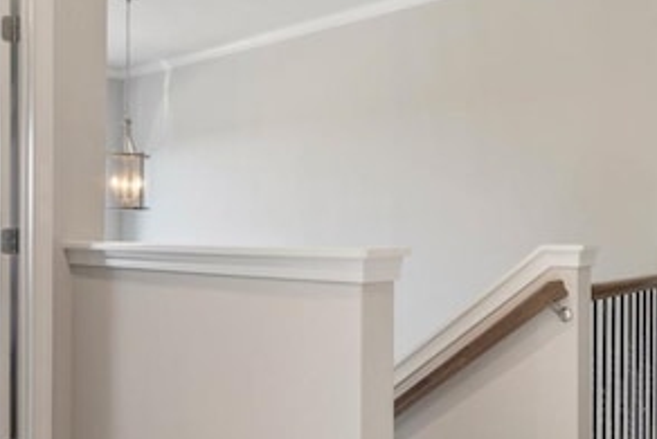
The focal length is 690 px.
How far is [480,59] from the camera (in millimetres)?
4012

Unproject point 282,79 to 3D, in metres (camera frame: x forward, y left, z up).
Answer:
(5.26, 0.34, 1.06)

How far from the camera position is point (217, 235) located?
5849mm

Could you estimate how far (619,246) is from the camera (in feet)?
11.0

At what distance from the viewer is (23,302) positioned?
233cm

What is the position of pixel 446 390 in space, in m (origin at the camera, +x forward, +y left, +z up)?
(2.65, -0.47, -0.67)

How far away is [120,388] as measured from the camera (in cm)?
219

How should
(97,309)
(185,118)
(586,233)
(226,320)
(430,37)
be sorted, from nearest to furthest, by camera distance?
(226,320), (97,309), (586,233), (430,37), (185,118)

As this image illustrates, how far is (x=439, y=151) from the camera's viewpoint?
13.9 ft

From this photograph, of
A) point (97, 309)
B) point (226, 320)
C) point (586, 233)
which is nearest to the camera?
point (226, 320)

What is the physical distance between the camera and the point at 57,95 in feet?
7.66

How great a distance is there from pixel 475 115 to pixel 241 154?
221cm

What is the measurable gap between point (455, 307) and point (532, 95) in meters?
1.34

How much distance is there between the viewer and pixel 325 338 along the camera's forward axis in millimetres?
1582

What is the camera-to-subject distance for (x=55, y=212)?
234 cm

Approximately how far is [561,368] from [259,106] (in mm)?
3729

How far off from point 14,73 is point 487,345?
1839 mm

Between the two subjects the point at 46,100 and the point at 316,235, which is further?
the point at 316,235

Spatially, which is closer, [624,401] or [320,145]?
[624,401]

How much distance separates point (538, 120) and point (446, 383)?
1754mm

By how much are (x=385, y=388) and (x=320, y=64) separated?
3.72 m

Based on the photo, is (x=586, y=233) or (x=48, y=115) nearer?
(x=48, y=115)

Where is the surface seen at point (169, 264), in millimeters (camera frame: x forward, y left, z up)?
(2004, 448, -129)
